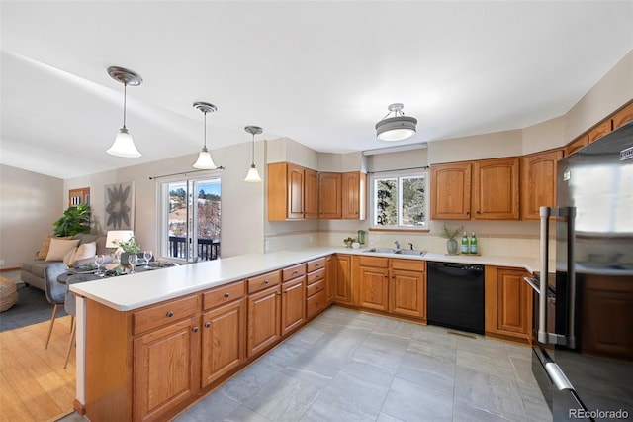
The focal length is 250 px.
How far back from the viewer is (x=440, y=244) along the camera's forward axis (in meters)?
3.68

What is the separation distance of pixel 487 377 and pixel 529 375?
1.28 feet

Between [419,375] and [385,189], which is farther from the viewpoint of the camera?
[385,189]

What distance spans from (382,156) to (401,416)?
11.2 ft

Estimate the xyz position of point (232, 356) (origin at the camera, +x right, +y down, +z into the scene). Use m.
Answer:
(-0.71, 1.23, 2.14)

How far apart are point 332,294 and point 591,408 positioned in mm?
3075

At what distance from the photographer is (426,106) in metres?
2.47

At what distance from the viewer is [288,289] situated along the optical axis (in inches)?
110

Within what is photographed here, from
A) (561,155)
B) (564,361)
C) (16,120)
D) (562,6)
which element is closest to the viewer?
(564,361)

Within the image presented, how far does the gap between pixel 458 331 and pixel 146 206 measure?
18.2 feet

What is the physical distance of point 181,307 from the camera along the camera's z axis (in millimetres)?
1741

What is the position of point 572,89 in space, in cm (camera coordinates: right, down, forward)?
(217, -103, 213)

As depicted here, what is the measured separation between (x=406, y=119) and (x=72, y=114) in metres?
4.16

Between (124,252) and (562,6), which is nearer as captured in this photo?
(562,6)

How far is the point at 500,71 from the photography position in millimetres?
1862

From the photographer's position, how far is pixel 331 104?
2.46 m

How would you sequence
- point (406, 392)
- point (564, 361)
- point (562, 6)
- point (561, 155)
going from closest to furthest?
point (564, 361)
point (562, 6)
point (406, 392)
point (561, 155)

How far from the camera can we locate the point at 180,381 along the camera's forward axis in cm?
173

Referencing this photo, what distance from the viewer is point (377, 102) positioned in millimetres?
2381

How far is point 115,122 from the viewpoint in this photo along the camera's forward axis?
345cm

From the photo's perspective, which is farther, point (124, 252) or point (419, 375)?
point (124, 252)

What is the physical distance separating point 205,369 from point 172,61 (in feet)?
7.36

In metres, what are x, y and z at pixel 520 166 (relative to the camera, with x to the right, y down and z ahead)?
(2.48, -0.53, 3.06)
